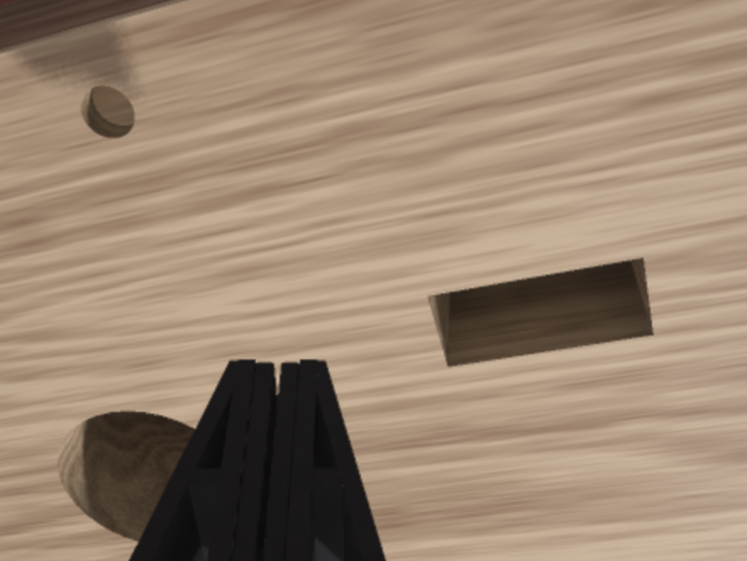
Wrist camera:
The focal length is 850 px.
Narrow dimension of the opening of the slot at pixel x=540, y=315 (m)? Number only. 0.014
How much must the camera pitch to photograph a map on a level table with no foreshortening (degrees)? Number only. 34
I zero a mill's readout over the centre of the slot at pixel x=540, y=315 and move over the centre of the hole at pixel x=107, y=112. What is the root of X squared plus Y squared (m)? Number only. 0.072
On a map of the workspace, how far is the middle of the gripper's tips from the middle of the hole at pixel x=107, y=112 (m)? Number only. 0.040
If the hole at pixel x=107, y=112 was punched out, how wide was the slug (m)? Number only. 0.008
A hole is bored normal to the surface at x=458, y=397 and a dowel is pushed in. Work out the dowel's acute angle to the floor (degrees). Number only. 90
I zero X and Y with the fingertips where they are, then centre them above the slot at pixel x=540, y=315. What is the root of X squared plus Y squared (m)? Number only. 0.036
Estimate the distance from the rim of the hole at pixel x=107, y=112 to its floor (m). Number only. 0.005
